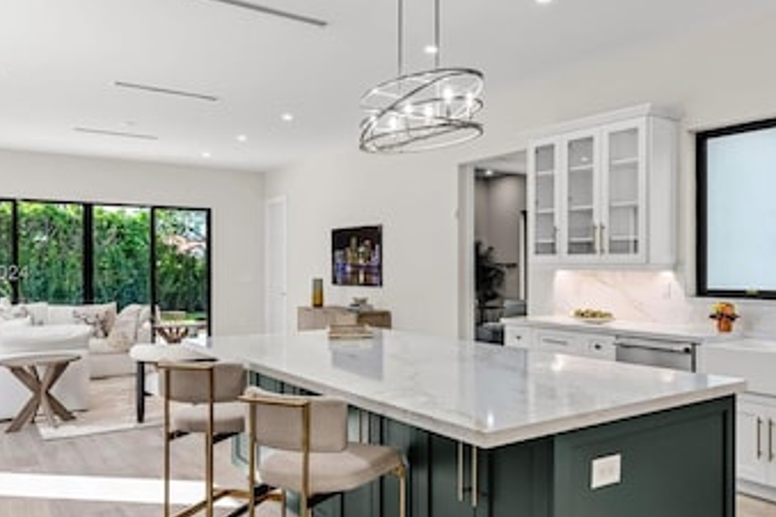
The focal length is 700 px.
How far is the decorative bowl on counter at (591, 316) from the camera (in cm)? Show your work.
Opposite edges: (572, 313), (614, 318)
Real size: about 30.8 cm
Size in pixels = sqrt((614 - 572)^2 + (318 - 313)^2) = 42 px
Distance from the camera = focal length * real size / size in pixels = 700 * 30.8 / 42 = 513.3 cm
